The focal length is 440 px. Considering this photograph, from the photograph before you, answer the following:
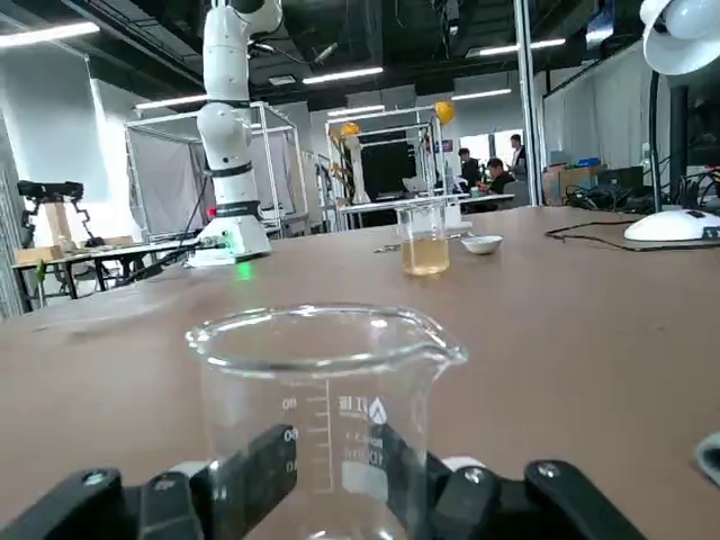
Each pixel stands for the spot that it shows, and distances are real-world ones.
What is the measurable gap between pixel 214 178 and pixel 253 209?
0.127 m

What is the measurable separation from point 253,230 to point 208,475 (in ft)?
3.542

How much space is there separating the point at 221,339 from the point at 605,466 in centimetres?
16.1

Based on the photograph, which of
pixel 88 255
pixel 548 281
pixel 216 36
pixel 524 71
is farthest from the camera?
pixel 88 255

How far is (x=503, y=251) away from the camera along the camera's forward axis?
754mm

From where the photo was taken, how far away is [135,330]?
0.517m

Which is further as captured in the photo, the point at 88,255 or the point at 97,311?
the point at 88,255

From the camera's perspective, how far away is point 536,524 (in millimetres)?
103

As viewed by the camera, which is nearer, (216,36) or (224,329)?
(224,329)

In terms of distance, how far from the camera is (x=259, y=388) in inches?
4.30

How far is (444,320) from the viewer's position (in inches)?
15.95

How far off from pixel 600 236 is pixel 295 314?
0.769 meters

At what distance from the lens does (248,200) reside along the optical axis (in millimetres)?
1142

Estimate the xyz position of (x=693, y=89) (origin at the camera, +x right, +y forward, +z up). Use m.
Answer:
(0.943, 1.230, 0.519)

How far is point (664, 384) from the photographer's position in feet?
0.778

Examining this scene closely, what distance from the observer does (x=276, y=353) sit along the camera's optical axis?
0.500 ft

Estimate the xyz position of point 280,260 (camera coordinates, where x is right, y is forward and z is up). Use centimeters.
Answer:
(-19.4, 104.5, 2.7)
